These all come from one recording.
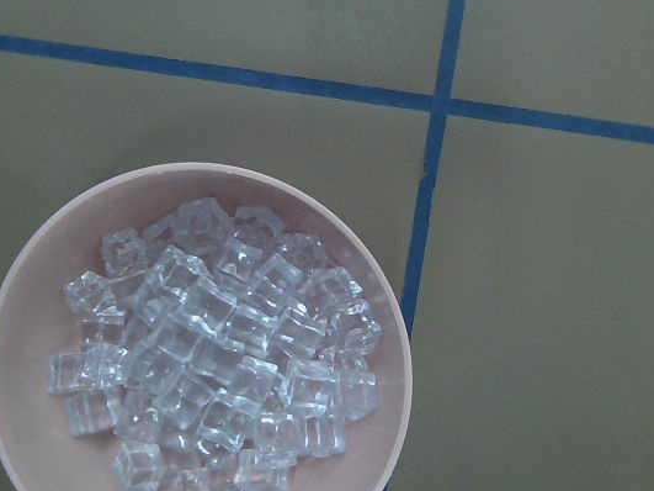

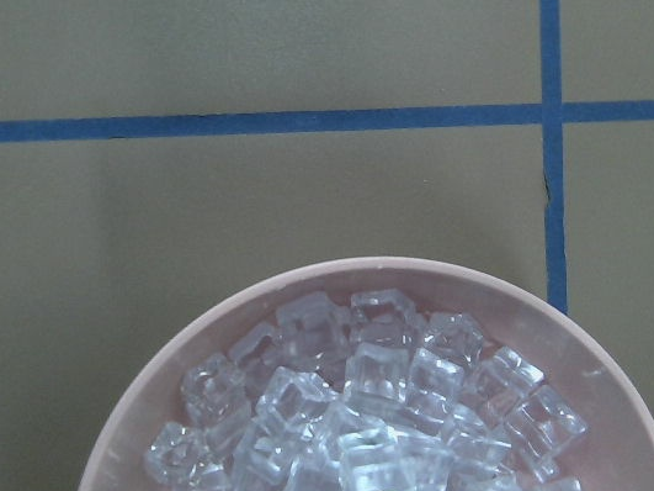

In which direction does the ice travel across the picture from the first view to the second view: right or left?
Right
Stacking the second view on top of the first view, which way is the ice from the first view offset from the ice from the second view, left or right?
Left
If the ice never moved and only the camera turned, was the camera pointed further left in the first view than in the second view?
No
